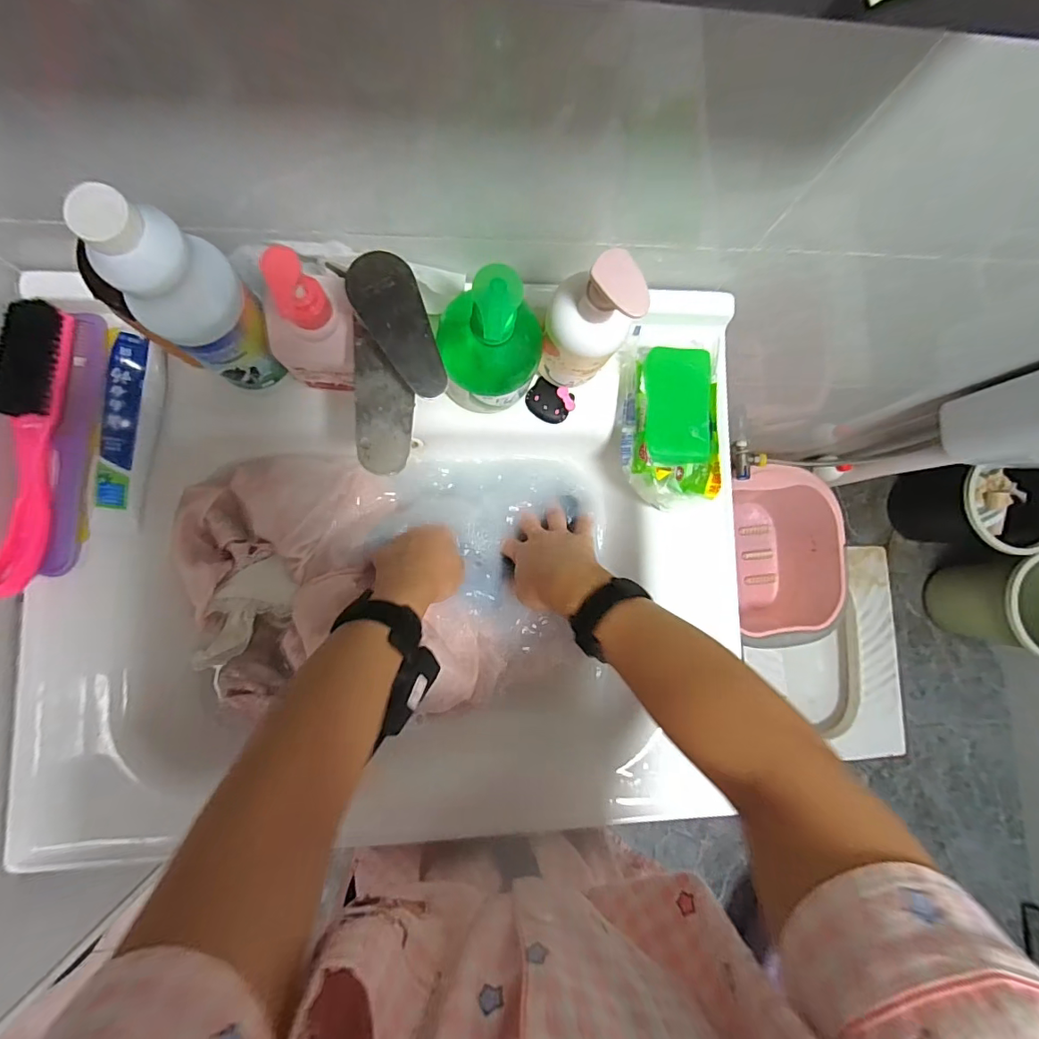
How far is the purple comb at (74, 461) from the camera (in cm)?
41.4
